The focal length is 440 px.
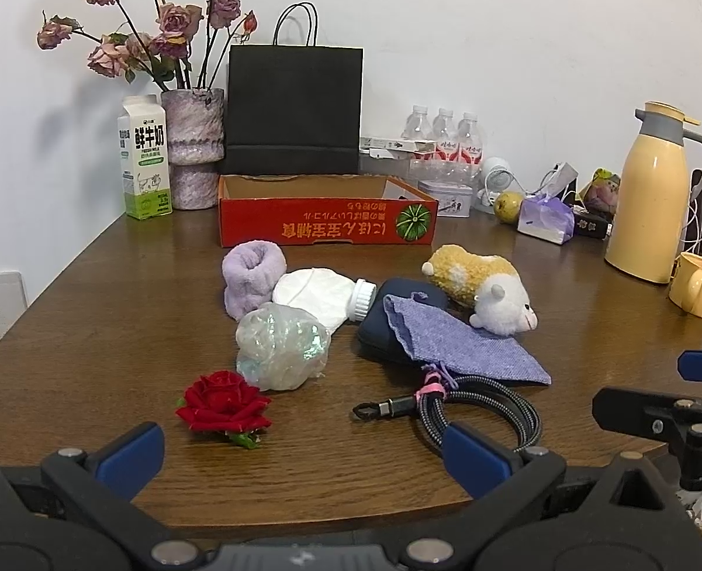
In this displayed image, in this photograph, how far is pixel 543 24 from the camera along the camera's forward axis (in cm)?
88.4

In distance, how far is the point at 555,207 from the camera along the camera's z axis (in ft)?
2.616

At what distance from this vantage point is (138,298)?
440 millimetres

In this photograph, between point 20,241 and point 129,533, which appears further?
point 20,241

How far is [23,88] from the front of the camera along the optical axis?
71.1 centimetres

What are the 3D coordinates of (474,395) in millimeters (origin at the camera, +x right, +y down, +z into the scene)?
(94, 80, 311)

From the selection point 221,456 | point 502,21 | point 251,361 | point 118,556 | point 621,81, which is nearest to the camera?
point 118,556

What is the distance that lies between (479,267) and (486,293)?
51 mm

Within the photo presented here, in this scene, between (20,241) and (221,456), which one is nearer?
(221,456)

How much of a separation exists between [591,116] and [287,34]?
0.809 m

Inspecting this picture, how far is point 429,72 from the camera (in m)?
0.896

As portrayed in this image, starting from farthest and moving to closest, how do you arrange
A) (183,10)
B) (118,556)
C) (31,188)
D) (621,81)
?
(621,81), (31,188), (183,10), (118,556)

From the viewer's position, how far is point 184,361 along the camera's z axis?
339mm

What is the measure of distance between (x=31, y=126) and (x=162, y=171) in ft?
1.322

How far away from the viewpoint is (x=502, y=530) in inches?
2.54

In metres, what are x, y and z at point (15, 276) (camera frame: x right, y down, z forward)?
(-0.839, -0.040, 0.863)

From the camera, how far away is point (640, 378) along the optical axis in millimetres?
366

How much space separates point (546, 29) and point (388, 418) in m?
1.067

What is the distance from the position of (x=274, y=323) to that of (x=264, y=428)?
72 millimetres

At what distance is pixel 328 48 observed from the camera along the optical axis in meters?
0.740

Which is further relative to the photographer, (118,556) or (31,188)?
(31,188)

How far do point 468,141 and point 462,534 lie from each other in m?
0.983

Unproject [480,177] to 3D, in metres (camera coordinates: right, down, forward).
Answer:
(0.302, -0.251, 0.964)
